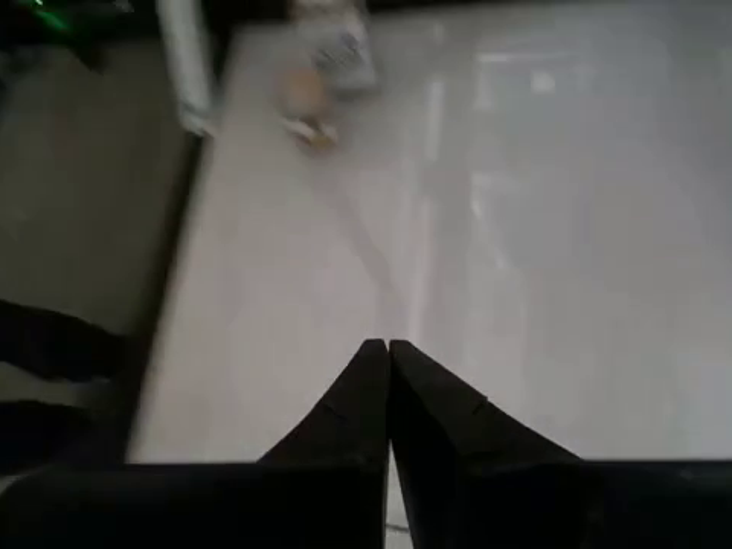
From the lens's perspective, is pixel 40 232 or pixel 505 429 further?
pixel 40 232

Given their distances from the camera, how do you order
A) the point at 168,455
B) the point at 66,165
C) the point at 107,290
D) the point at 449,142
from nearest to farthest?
the point at 168,455
the point at 449,142
the point at 107,290
the point at 66,165

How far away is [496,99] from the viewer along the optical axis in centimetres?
37.7

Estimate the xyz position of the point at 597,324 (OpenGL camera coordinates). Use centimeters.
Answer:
(14.1, -3.0, -30.9)

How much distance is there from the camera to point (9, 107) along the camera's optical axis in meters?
1.414

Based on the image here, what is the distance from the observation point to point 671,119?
343mm

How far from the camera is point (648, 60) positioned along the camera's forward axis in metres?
0.361

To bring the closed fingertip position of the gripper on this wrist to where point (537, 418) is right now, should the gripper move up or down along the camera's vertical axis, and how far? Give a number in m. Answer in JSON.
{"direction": "down", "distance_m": 0.067}

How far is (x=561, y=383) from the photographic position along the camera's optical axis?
0.302m

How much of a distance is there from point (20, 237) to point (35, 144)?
0.291 m

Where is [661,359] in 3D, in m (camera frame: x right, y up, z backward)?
(0.172, -0.050, -0.296)

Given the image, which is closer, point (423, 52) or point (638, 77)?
point (638, 77)

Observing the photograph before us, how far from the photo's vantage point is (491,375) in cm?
31.2

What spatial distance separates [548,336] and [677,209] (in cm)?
11.7

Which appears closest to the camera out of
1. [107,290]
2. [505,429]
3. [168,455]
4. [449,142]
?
[505,429]

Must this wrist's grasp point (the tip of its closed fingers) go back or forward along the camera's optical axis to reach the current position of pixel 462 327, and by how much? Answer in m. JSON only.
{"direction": "forward", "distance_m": 0.216}

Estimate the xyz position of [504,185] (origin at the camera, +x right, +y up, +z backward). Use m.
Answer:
(0.096, 0.063, -0.353)

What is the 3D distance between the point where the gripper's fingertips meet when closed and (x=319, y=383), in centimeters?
23.3

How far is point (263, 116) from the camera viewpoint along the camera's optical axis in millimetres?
421

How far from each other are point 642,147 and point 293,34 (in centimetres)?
30.4

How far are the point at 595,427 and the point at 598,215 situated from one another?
5.32 inches

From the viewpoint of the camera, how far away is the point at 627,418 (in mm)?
289

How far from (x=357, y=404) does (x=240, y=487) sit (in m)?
0.039

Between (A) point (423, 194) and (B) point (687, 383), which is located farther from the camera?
(A) point (423, 194)

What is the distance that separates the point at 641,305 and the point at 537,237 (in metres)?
0.074

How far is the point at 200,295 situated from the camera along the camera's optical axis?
376mm

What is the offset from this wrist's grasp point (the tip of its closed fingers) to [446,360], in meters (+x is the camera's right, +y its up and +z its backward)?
(0.046, -0.037, -0.211)
